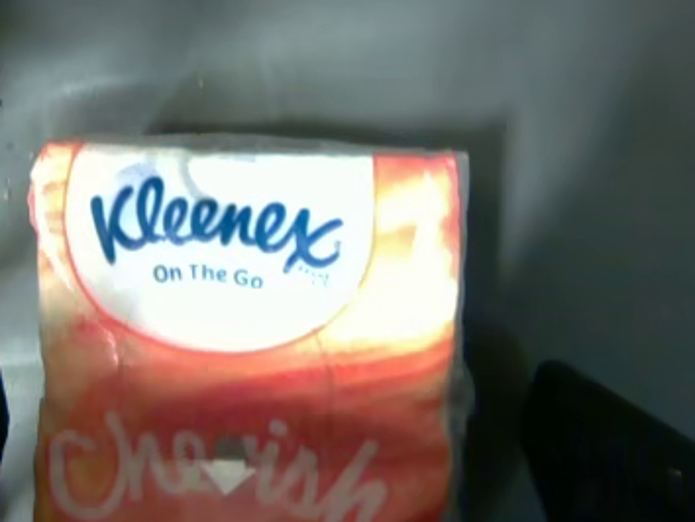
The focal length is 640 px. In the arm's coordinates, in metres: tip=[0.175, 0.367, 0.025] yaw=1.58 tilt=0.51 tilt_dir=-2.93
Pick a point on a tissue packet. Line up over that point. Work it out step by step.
Tissue packet: at (248, 258)
Spot straight below the gripper: (253, 396)
Offset right in the image ≈ 0.002 m
Offset up in the image ≈ 0.023 m
Image right, in the arm's axes = (cos(yaw), sin(yaw)) = (cos(1.58), sin(1.58)) = (-0.009, 1.000)
Image up, in the arm's axes = (-sin(yaw), cos(yaw)) = (-1.000, -0.009)
Move = offset right × image right + offset up × image up = 0.002 × (-0.009, 1.000) + 0.023 × (-1.000, -0.009) = (-0.023, 0.002) m
Goal = tip + move = (0.175, 0.367) + (-0.023, 0.002) = (0.152, 0.369) m
Distance to move = √((-0.023)² + 0.002²) = 0.023 m
Lined up already (within 0.02 m)? 0.023 ≥ 0.02, so no
